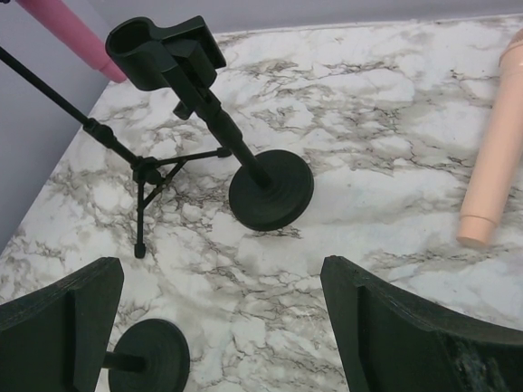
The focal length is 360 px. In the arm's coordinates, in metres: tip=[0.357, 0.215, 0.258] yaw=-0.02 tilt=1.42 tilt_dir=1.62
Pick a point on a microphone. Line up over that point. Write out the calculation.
Microphone: pixel (499, 154)
Where the gripper would land: (339, 356)
Error right in the picture ≈ 0.177 m
Error up in the picture ≈ 0.152 m
Picture right, in the arm's axes = (cos(yaw), sin(yaw)) = (cos(-0.02), sin(-0.02)) = (1.000, -0.020)
Picture up, in the arm's axes = (-sin(yaw), cos(yaw)) = (0.020, 1.000)
Move = error right · picture right + error up · picture up = 0.177 · (1.000, -0.020) + 0.152 · (0.020, 1.000) = (0.180, 0.148) m
Goal = tip + move = (0.357, 0.215) + (0.180, 0.148) = (0.537, 0.363) m
Length of the move = √(0.180² + 0.148²) = 0.233 m
Lined up already (within 0.02 m)? 0.233 ≥ 0.02, so no
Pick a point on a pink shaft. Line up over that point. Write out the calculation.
Pink shaft: pixel (53, 14)
Where the gripper would land: (339, 356)
Error right in the picture ≈ -0.202 m
Error up in the picture ≈ 0.326 m
Picture right, in the arm's axes = (cos(yaw), sin(yaw)) = (cos(-0.02), sin(-0.02)) = (1.000, -0.020)
Picture up, in the arm's axes = (-sin(yaw), cos(yaw)) = (0.020, 1.000)
Move = error right · picture right + error up · picture up = -0.202 · (1.000, -0.020) + 0.326 · (0.020, 1.000) = (-0.195, 0.330) m
Goal = tip + move = (0.357, 0.215) + (-0.195, 0.330) = (0.162, 0.545) m
Length of the move = √((-0.195)² + 0.330²) = 0.383 m
Lined up already (within 0.02 m)? 0.383 ≥ 0.02, so no
